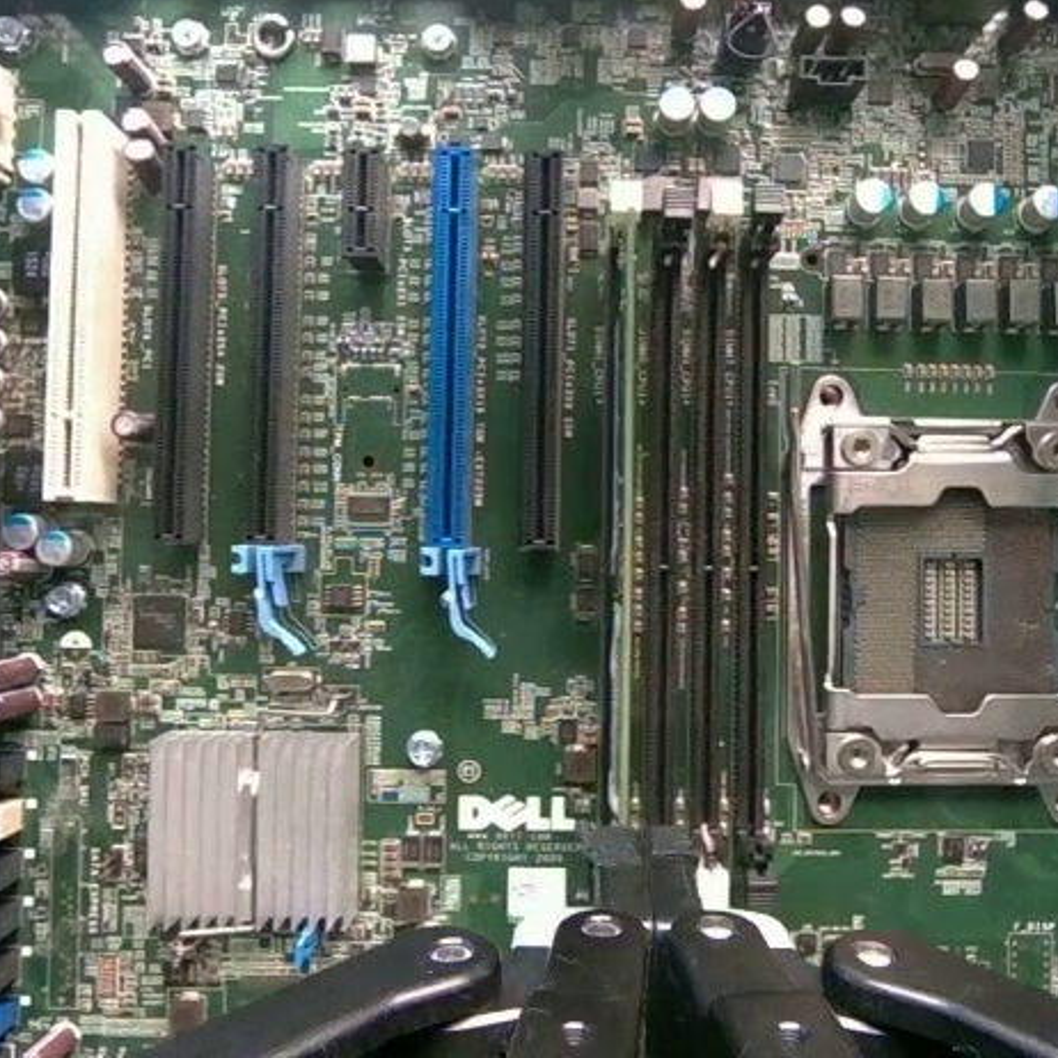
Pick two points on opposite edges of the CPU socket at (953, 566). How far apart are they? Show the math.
True span: about 8.3 cm
Edges: (953, 422), (953, 784)
Span in the image = 784 - 422 = 362 px
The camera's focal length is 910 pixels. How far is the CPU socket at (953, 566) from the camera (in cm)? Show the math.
Distance from the camera = focal length * true span / span in the image = 910 * 8.3 / 362 = 20.9 cm
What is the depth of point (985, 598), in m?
0.209
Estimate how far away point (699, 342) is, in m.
0.210
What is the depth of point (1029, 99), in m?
0.216
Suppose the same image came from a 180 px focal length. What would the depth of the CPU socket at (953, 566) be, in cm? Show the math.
Distance from the camera = focal length * true span / span in the image = 180 * 8.3 / 362 = 4.1 cm
